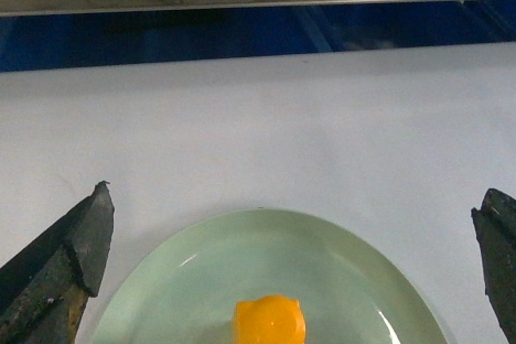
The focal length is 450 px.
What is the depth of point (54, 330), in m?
0.079
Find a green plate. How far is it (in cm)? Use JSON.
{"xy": [168, 316], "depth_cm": 23.4}
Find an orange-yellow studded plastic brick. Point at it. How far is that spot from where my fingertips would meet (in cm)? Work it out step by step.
Where the fingertips would meet: at (289, 213), depth: about 10.0 cm
Orange-yellow studded plastic brick: at (268, 323), depth: about 19.1 cm
Forward = object depth - fingertip depth = 19.1 - 10.0 = 9.1 cm
Right of the fingertips: about -0.1 cm
Down from the fingertips: about 6.9 cm
Distance = sqrt(forward^2 + right^2 + down^2) = sqrt(9.1^2 + (-0.1)^2 + 6.9^2) = 11.4 cm
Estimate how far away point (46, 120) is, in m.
0.319
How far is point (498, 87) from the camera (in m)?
0.400
